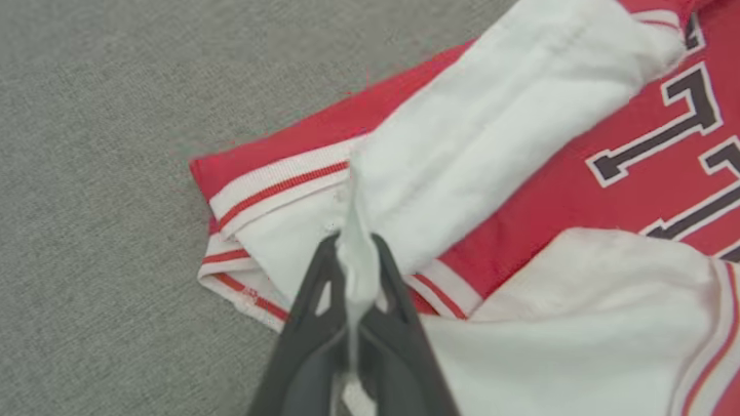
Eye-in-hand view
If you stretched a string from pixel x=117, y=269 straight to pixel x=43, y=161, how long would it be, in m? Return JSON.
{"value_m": 0.061}
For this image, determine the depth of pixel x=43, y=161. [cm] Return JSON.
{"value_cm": 19.8}
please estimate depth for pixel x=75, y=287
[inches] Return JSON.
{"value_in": 7.1}
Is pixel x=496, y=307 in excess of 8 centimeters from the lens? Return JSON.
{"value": true}
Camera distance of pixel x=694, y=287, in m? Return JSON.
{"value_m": 0.173}
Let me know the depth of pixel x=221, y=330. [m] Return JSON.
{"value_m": 0.177}
